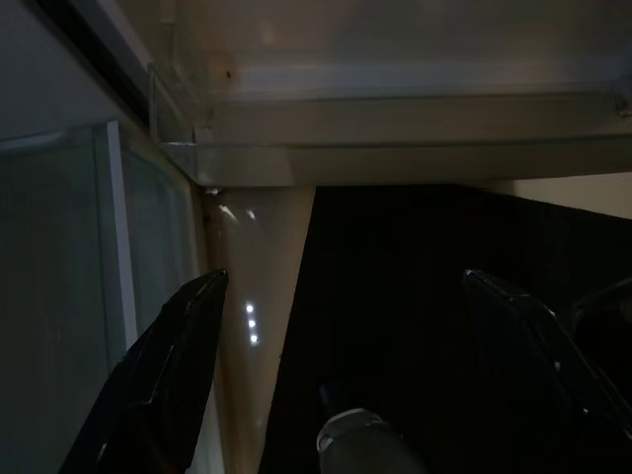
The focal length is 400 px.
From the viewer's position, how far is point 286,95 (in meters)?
0.367

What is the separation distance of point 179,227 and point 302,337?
10.40 inches

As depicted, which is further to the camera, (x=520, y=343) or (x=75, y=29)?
(x=75, y=29)

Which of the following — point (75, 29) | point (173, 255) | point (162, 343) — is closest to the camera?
point (162, 343)

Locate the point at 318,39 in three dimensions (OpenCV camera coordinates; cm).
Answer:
(0.0, -16.9, 33.0)

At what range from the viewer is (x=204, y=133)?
1.186ft

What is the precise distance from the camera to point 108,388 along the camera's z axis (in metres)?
0.068

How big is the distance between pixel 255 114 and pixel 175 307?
1.023 feet

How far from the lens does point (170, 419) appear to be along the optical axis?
0.070 metres

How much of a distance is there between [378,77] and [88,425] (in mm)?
363

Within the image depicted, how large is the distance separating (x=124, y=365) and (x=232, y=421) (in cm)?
61.6

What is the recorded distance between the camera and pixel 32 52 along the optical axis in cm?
28.2

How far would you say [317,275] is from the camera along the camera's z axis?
2.197 ft

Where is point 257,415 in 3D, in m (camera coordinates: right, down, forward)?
(-0.097, 0.282, 0.621)

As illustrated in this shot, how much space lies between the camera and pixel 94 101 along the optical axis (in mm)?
350

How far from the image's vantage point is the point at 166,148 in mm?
300

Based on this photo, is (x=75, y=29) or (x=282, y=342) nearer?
(x=75, y=29)

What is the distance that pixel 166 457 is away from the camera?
0.232 ft

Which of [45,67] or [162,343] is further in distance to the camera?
[45,67]

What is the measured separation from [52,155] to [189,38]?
0.651 ft

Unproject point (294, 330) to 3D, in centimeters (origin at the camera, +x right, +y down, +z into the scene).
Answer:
(-3.9, 15.3, 65.1)

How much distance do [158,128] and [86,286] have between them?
17.9cm

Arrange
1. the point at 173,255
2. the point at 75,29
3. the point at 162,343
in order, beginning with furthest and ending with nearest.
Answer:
the point at 173,255
the point at 75,29
the point at 162,343
